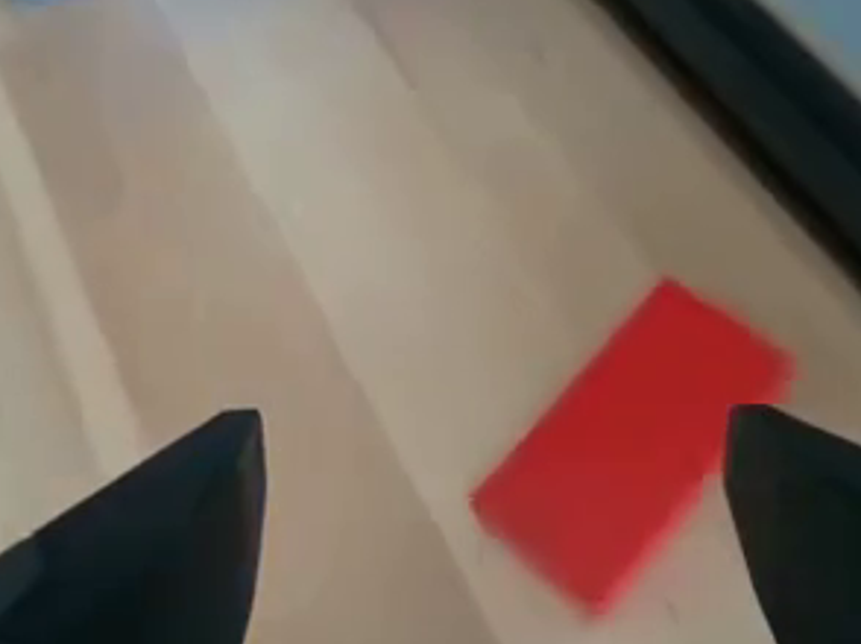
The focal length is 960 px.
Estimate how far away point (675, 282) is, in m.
0.207
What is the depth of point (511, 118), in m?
0.235
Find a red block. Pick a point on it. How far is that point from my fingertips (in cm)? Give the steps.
Where the fingertips would meet: at (509, 455), depth ≈ 10.9 cm
Red block: at (636, 484), depth ≈ 17.7 cm
Forward = object depth - fingertip depth = 17.7 - 10.9 = 6.8 cm
Right of the fingertips ≈ 3.0 cm
Down from the fingertips ≈ 1.7 cm
Total distance = sqrt(forward^2 + right^2 + down^2) = sqrt(6.8^2 + 3.0^2 + 1.7^2) = 7.6 cm
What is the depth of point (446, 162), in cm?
23.2
